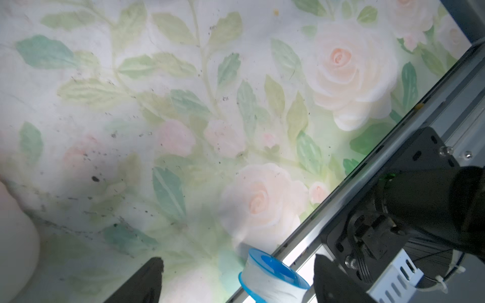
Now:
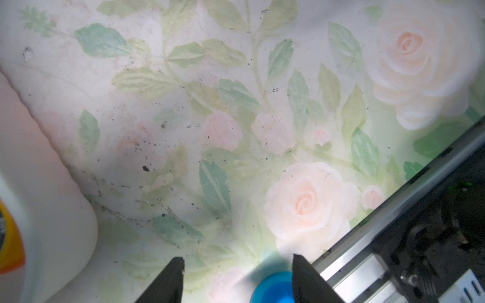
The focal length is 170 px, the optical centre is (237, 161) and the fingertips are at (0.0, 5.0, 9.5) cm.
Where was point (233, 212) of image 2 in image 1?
[189, 217]
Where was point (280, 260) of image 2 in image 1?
[235, 258]
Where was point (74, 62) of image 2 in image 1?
[14, 74]
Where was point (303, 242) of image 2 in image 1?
[258, 239]
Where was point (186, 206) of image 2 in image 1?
[139, 214]
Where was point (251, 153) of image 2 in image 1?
[204, 158]
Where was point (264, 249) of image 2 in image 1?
[220, 249]
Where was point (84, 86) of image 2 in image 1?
[26, 98]
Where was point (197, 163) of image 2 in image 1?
[150, 170]
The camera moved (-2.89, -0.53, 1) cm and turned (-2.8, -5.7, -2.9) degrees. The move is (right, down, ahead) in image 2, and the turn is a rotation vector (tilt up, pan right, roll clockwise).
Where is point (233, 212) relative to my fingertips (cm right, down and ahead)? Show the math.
Same point in image 1: (189, 217)
Lens distortion: small
With the camera's turn undone = (189, 217) rotated by (2.8, 5.7, 2.9) degrees = (205, 205)
Parallax in x = 205 - 233 = -28 px
Pixels from centre = 205 - 237 = -32 px
Depth = (focal length × move right - pixels from centre × move ahead) / parallax = (170 × (-2.89) - (-32) × 1) / (-28) = (-491.3 - (-32)) / (-28) = -459.3 / (-28) = 16.4 cm
Right of the camera ≈ -0.3 cm
Down from the camera ≈ 4.7 cm
From the fingertips = (right, down, depth) - fingertips = (-0.3, 4.7, 16.4) - (0.0, 5.0, 9.5) = (-0.3, -0.3, 6.9) cm
Between the fingers? no
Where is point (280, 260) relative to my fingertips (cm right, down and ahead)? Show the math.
Same point in image 1: (235, 258)
Lens distortion: small
With the camera's turn undone = (235, 258) rotated by (2.8, 5.7, 2.9) degrees = (247, 248)
Parallax in x = 247 - 280 = -33 px
Pixels from centre = 247 - 237 = 10 px
Depth = (focal length × move right - pixels from centre × move ahead) / parallax = (170 × (-2.89) - 10 × 1) / (-33) = (-491.3 - 10) / (-33) = -501.3 / (-33) = 15.2 cm
Right of the camera ≈ 3.8 cm
Down from the camera ≈ 8.3 cm
From the fingertips = (right, down, depth) - fingertips = (3.8, 8.3, 15.2) - (0.0, 5.0, 9.5) = (3.8, 3.3, 5.7) cm
Between the fingers? no
